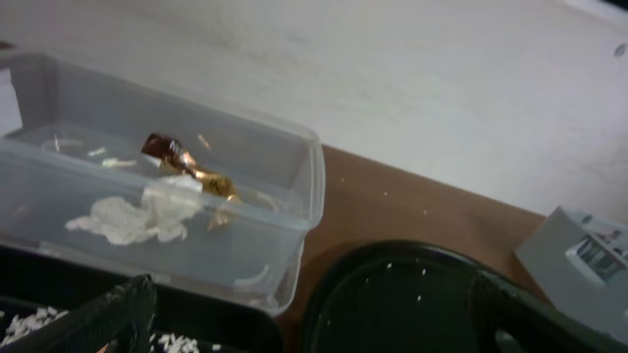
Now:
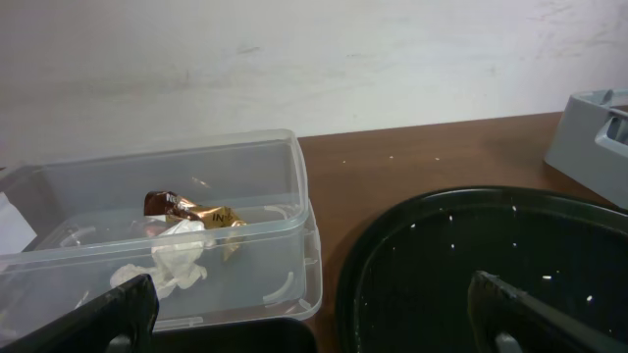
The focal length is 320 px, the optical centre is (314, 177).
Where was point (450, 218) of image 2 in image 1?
[423, 271]
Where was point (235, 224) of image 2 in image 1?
[230, 198]
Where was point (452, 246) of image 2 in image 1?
[419, 298]
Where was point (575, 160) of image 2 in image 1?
[542, 263]
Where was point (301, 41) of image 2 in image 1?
[349, 54]
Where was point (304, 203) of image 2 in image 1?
[315, 210]
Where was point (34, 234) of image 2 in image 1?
[20, 124]
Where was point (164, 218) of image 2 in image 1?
[159, 162]
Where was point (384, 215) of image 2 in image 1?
[368, 245]
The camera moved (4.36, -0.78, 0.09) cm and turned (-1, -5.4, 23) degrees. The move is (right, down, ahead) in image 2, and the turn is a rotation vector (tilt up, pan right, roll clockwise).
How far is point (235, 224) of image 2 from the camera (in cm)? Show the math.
Same point in image 1: (230, 198)
Lens distortion: small
With the camera's turn undone = (230, 198) rotated by (1, 5.4, -23) degrees = (274, 217)
Disparity in x = 274 − 235 = 39 px
Pixels from centre = 274 − 314 = -40 px
Depth = (focal length × move right − pixels from centre × move ahead) / disparity = (320 × 4.36 − (-40) × 0.09) / 39 = (1395.2 − (-3.6)) / 39 = 1398.8 / 39 = 35.9 cm
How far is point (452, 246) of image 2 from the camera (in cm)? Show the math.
Same point in image 1: (419, 298)
Lens distortion: small
With the camera's turn undone = (419, 298) rotated by (1, 5.4, -23) degrees = (492, 238)
Disparity in x = 492 − 452 = 40 px
Pixels from centre = 492 − 314 = 178 px
Depth = (focal length × move right − pixels from centre × move ahead) / disparity = (320 × 4.36 − 178 × 0.09) / 40 = (1395.2 − 16.02) / 40 = 1379.18 / 40 = 34.5 cm
